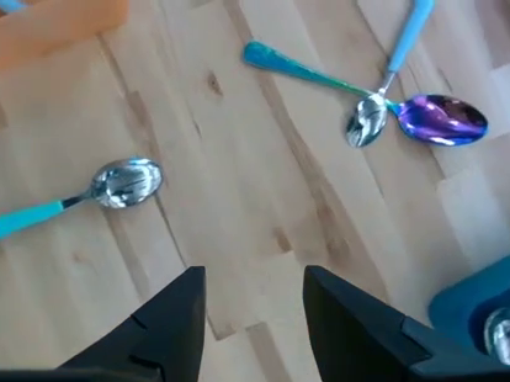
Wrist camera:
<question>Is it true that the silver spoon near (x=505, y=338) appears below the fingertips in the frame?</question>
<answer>Yes.</answer>
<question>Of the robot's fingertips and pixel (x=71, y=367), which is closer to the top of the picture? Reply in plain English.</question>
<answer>The robot's fingertips are closer to the top edge than pixel (x=71, y=367).</answer>
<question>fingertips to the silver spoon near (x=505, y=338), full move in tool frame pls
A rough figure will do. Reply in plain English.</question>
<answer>Approximately 207 mm to the right, 140 mm down and 164 mm forward.</answer>
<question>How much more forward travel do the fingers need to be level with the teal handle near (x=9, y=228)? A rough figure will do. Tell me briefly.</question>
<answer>204 mm in the pointing direction.</answer>
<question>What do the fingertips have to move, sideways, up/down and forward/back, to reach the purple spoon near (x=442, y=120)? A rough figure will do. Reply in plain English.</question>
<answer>163 mm to the right, 18 mm up and 233 mm forward in the hand's frame.</answer>
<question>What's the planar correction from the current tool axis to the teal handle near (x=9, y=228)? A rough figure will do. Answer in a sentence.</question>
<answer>The gripper should go 186 mm to the left and 64 mm down.</answer>
